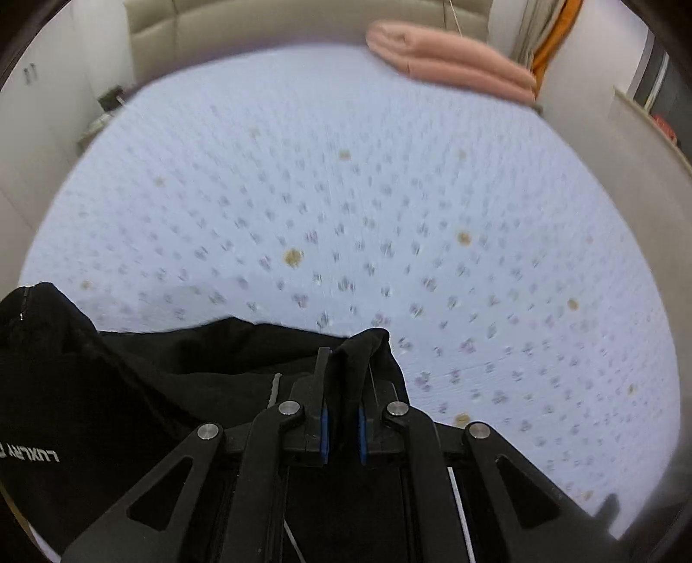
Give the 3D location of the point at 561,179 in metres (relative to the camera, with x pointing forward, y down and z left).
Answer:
(0.487, -0.284, -0.570)

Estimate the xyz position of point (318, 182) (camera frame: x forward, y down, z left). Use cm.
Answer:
(37.0, -15.2, 3.8)

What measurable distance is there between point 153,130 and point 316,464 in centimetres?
79.8

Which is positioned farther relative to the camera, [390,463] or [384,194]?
[384,194]

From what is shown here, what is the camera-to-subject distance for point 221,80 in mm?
649

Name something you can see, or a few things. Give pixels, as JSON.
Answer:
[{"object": "folded pink blanket", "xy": [450, 65]}, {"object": "window ledge", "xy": [657, 127]}, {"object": "black jacket", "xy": [152, 381]}]

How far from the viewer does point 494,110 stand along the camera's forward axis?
64.7cm

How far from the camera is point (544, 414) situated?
0.218 m

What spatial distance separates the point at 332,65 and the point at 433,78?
36.0cm

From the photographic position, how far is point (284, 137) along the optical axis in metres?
0.432

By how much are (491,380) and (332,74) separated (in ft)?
2.954

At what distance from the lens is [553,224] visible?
0.390 m

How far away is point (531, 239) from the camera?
360mm

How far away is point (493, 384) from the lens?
23.6 cm

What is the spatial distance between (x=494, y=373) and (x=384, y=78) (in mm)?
874

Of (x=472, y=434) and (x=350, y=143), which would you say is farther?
(x=350, y=143)

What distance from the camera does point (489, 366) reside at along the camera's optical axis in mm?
246

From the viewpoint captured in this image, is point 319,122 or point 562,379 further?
point 319,122
